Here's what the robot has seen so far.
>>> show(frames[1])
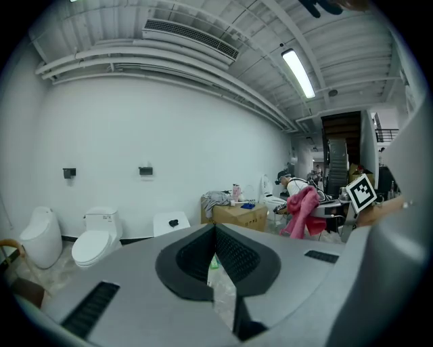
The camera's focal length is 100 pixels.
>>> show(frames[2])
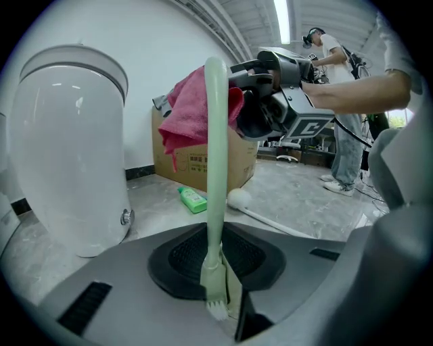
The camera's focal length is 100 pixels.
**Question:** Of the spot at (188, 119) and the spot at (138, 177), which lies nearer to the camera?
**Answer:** That would be the spot at (188, 119).

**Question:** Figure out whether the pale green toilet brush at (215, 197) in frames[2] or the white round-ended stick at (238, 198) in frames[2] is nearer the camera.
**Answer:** The pale green toilet brush is closest.

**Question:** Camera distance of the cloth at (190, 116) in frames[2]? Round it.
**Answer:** Somewhere near 0.1m.

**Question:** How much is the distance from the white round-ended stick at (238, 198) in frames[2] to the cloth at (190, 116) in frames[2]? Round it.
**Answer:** That's roughly 0.4m.

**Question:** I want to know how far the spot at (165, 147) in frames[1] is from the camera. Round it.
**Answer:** About 1.3m.

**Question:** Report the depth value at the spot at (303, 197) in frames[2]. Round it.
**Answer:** I'd estimate 0.5m.

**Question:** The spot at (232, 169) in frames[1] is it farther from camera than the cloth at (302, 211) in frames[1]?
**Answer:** yes

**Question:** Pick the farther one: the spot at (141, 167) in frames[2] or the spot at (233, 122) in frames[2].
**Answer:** It would be the spot at (141, 167) in frames[2].

